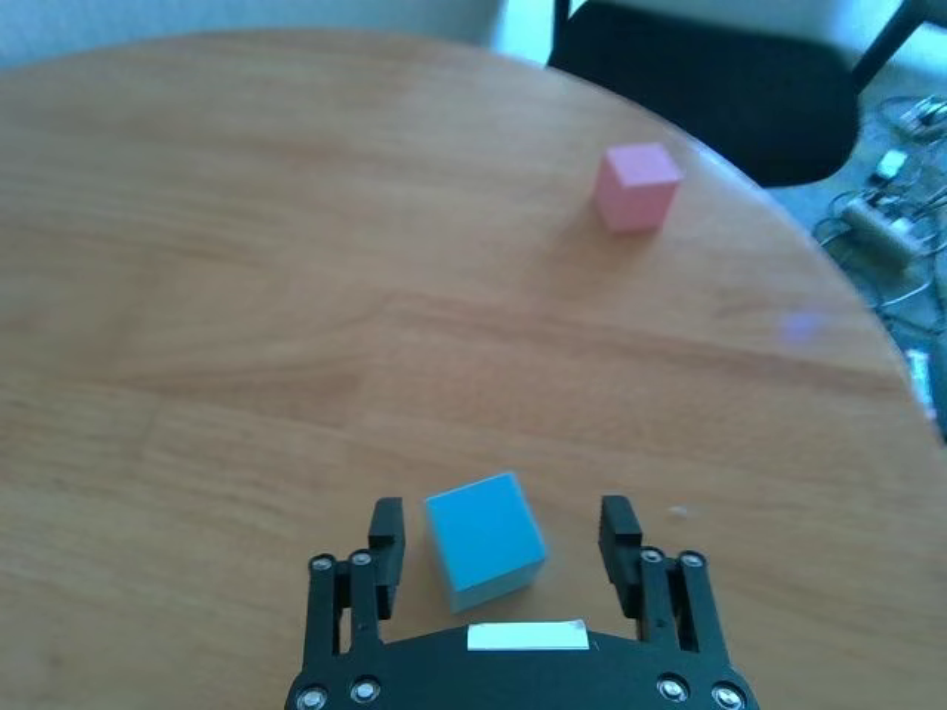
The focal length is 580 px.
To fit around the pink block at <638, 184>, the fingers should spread 4.2cm.
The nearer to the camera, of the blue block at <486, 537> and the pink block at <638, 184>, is the blue block.
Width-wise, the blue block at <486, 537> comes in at 3.2cm.
